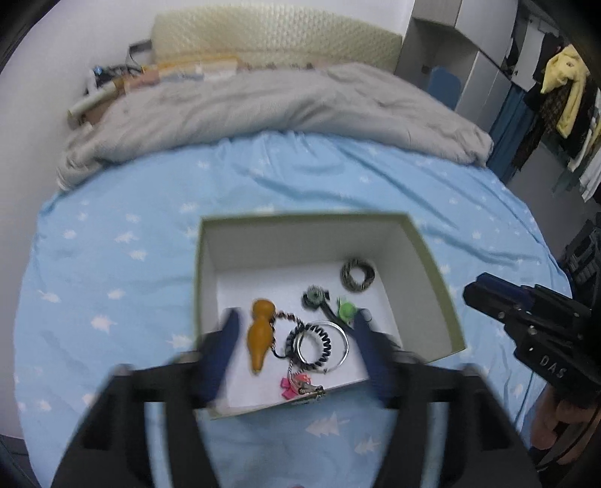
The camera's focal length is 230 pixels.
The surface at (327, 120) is 4.8 cm above the bed.
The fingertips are 14.9 cm off the bed.
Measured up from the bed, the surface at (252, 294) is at 0.0 cm.
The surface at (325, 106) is 8.2 cm above the bed.
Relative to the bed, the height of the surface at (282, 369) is 0.0 cm.
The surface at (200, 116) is 6.6 cm above the bed.
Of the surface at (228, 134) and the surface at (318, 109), the surface at (318, 109) is higher.
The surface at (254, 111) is 6.3 cm above the bed.
